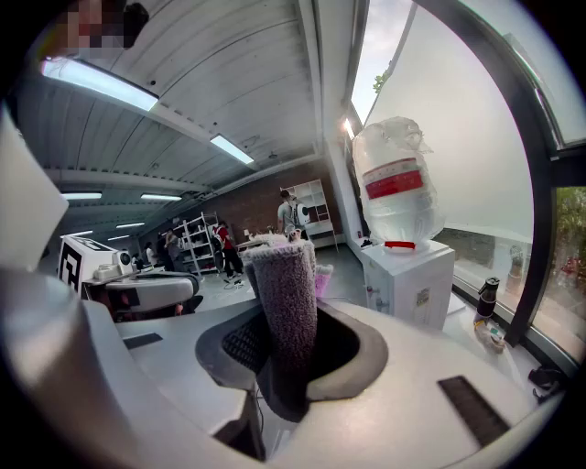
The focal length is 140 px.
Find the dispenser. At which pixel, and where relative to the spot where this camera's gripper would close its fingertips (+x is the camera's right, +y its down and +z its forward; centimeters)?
[409, 279], offset (39.1, 10.6, 26.0)

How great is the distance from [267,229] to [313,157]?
2.38 meters

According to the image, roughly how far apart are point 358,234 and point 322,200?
1.43 m

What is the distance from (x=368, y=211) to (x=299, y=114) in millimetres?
2597

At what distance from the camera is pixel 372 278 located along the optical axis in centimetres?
57.2

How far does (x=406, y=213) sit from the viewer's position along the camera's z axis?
385 millimetres

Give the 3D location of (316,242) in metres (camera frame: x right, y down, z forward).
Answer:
(0.632, 0.291, 3.850)

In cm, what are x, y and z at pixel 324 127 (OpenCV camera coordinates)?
(58.3, -198.2, 224.0)

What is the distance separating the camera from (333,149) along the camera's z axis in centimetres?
253.9

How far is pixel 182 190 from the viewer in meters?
3.45

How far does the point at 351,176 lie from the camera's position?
2.54 metres

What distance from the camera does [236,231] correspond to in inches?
164.50

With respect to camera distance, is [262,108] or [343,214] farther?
[343,214]

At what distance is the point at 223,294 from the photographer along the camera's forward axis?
96.39 inches

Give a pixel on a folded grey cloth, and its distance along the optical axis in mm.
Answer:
(285,310), 74 mm

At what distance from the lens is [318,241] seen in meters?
3.84

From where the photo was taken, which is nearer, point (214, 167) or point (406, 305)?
point (406, 305)

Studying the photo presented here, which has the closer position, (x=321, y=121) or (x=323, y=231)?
(x=321, y=121)

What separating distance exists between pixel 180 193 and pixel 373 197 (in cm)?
506.9
